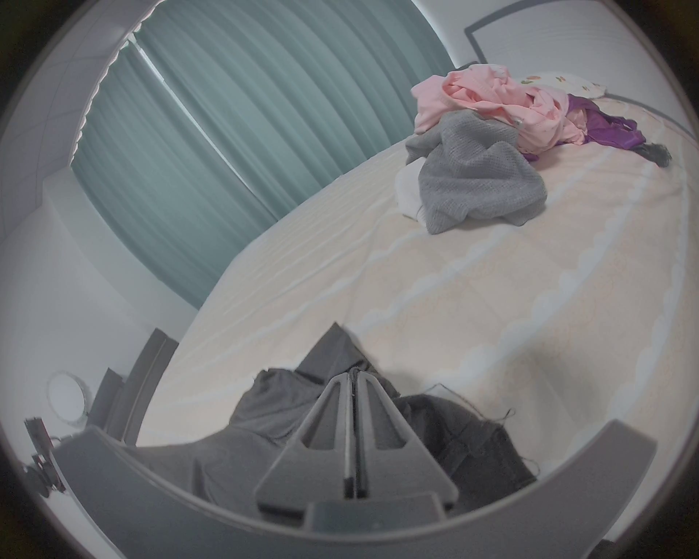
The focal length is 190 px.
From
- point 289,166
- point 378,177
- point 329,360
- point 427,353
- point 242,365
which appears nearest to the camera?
point 427,353

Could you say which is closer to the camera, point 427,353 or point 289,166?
point 427,353

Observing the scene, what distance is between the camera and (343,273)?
241 mm

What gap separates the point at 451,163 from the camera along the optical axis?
0.158m

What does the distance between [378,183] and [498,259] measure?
1.269 ft

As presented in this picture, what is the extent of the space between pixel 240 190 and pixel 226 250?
57.1 centimetres

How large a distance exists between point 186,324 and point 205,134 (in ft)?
6.288

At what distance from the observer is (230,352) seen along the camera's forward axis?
0.275 m

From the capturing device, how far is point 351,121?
98.0cm

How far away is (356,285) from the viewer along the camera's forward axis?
208 millimetres

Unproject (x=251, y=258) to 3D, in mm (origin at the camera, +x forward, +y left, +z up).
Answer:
(722, 405, 83)

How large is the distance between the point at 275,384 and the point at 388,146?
140.0 cm

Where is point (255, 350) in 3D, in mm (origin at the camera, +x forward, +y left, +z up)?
(237, 133, -100)

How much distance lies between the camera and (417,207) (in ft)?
0.710

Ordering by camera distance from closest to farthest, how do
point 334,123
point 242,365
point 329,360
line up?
1. point 329,360
2. point 242,365
3. point 334,123

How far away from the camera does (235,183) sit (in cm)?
115.6

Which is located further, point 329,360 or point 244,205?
point 244,205

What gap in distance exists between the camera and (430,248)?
0.182 meters

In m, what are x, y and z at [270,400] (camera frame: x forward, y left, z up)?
(0.146, 0.072, -0.110)

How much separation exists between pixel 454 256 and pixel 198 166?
1.707m

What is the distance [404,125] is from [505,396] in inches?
57.98

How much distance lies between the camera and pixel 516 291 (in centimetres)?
10.4

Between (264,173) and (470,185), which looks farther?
(264,173)
